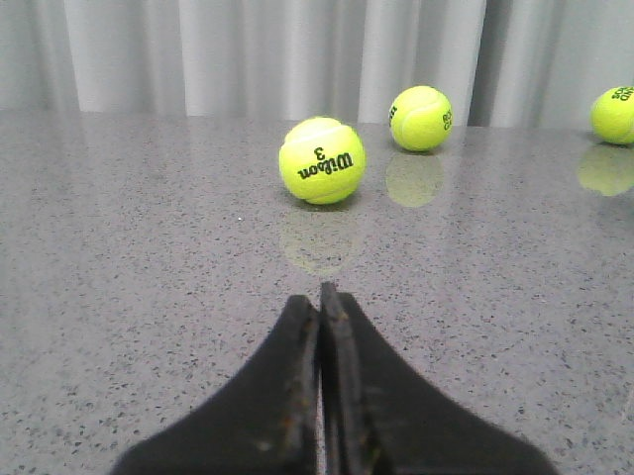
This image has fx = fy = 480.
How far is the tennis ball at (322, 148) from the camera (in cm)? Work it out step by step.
Real span ≈ 6.7 cm
Endpoints: (322, 117), (322, 203)
Span in pixels = 203 − 117 = 86 px
Distance = focal length × real span / span in pixels = 480 × 6.7 / 86 = 37.4 cm
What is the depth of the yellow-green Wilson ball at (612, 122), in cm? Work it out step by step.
Real span ≈ 6.0 cm
Endpoints: (612, 89), (612, 142)
Span in pixels = 142 − 89 = 53 px
Distance = focal length × real span / span in pixels = 480 × 6.0 / 53 = 54.3 cm
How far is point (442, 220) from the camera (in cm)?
37.1
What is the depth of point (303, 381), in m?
0.078
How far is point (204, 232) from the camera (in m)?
0.346
